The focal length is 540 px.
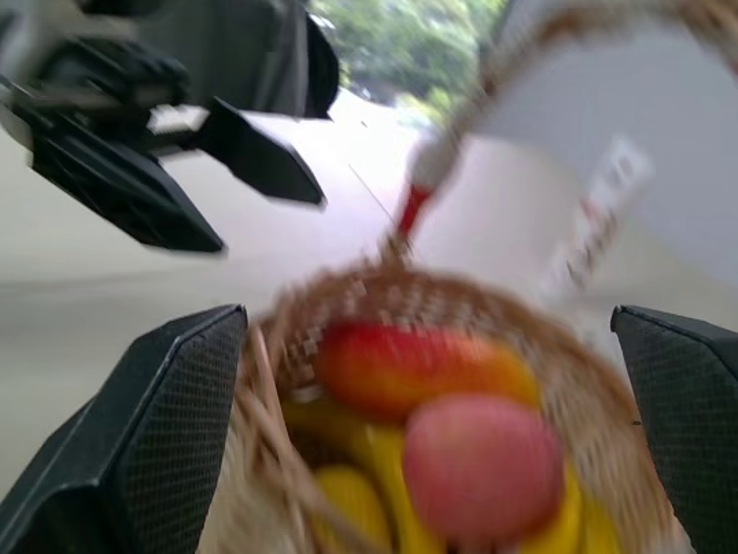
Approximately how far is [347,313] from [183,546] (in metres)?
0.201

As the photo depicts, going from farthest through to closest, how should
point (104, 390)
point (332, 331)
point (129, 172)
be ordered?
point (332, 331) > point (129, 172) > point (104, 390)

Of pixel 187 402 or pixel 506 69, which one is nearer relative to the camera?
pixel 187 402

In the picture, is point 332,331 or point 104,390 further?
point 332,331

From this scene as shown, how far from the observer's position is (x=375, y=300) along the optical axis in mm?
280

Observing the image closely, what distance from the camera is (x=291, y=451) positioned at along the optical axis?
16.6 cm

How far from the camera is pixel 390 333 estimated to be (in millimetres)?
260

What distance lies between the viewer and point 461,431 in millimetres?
215

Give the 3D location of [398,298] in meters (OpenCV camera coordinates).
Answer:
(0.016, 0.011, 0.286)

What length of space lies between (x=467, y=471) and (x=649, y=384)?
0.416 ft

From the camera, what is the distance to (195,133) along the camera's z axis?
0.249m

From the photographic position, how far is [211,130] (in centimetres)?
25.0

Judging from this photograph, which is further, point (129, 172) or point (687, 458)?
point (129, 172)

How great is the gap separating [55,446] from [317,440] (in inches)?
7.97

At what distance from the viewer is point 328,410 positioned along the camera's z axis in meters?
0.262

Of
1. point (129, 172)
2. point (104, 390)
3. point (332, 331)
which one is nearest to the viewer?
point (104, 390)

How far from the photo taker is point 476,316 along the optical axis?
30.0 cm

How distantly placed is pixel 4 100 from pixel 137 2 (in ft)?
0.196

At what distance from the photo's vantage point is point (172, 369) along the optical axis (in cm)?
7.0

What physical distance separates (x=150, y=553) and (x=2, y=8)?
21.8 cm

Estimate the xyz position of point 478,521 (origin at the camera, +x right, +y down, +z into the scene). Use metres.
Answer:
(0.041, 0.092, 0.200)

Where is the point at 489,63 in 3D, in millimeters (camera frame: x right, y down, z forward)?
(43, -77, 196)

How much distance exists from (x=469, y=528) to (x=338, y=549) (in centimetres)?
7.5
